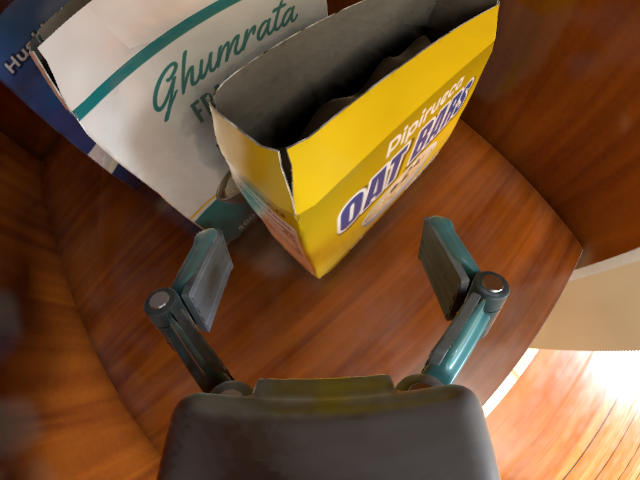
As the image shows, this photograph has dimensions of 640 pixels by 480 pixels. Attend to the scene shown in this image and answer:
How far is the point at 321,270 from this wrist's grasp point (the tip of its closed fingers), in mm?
29

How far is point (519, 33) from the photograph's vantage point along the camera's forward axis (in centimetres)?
11.6

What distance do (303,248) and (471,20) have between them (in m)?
0.112

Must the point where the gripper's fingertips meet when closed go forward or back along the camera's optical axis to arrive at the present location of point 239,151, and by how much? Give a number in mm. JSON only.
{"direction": "back", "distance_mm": 66}

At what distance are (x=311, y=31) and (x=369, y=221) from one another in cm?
11.2

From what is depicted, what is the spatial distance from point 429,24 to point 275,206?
15.1 centimetres

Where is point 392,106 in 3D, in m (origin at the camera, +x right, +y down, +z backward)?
(0.021, -0.039, -0.075)

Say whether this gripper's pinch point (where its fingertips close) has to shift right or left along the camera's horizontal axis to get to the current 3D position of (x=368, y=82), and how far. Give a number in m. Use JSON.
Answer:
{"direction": "right", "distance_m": 0.024}

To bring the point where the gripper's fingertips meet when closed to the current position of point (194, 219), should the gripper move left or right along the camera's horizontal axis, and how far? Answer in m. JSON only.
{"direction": "left", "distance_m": 0.070}

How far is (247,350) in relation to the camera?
0.176 metres

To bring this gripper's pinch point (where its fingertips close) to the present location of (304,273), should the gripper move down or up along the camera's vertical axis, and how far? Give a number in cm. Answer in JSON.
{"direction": "down", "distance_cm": 2.2}

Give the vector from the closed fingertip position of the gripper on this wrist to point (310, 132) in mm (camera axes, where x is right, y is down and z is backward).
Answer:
(-6, -51, 11)

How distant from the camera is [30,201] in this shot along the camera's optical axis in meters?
0.195

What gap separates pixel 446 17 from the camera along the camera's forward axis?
0.115 metres

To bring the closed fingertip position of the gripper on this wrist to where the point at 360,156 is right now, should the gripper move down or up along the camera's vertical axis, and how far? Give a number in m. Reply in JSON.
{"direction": "up", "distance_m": 0.025}

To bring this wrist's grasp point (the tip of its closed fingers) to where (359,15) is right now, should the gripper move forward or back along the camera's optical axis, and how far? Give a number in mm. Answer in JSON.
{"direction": "back", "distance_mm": 52}

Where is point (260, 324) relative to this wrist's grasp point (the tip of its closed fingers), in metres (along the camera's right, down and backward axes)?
(-0.041, 0.056, -0.044)

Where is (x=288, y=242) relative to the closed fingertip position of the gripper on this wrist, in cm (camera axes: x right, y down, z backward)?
(-1.6, 0.0, 0.8)

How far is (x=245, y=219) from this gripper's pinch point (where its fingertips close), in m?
0.076

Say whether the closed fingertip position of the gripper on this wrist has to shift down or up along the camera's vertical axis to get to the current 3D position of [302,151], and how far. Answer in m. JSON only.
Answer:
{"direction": "up", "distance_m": 0.021}
